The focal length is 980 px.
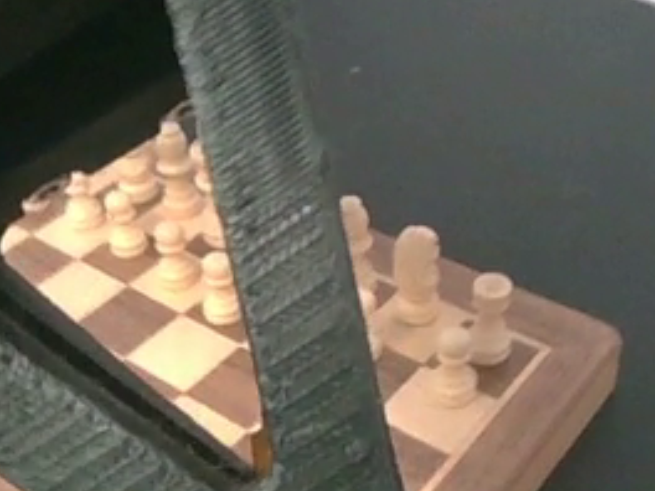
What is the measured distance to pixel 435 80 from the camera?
0.56m

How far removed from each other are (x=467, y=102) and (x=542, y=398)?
9.68 inches

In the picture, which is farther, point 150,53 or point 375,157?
point 375,157

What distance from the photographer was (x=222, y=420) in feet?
1.08

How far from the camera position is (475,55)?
583 millimetres

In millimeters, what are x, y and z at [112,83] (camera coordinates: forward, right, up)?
(103, -23, 17)

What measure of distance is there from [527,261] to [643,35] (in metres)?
0.24

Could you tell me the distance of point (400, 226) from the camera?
0.45m

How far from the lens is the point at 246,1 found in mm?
81

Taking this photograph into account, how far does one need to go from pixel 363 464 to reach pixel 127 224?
0.33m

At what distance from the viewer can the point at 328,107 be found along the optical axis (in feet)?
1.79

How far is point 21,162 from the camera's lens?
105mm

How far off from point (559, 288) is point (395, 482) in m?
0.34

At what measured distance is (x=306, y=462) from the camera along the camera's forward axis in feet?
0.28

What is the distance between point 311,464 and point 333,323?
0.50 inches

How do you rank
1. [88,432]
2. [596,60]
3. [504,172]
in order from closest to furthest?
[88,432]
[504,172]
[596,60]

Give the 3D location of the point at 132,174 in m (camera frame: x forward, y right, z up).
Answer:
(0.427, -0.085, 0.030)

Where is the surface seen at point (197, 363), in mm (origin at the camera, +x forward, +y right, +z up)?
(353, -47, -43)

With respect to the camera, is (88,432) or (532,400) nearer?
(88,432)

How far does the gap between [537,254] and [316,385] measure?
14.02 inches

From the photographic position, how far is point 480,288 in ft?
1.08

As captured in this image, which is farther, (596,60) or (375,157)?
(596,60)

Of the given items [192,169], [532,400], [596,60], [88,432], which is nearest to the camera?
[88,432]
